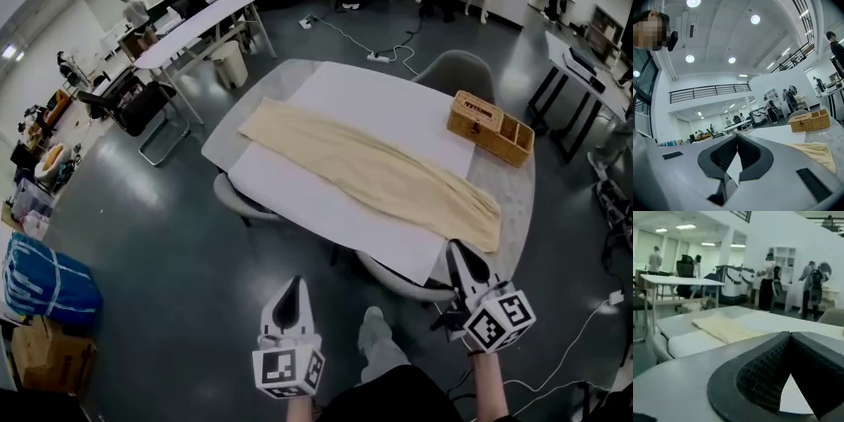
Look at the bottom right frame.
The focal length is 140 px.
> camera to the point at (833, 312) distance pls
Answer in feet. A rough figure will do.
It's 3 feet away.
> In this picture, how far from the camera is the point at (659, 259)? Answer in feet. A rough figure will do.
Roughly 15 feet from the viewpoint.
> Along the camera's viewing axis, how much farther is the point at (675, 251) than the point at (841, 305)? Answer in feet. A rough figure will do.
It's 14 feet farther away.
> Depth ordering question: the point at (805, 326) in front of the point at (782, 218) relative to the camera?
Yes.
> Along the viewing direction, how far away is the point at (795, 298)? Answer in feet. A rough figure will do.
It's about 14 feet away.
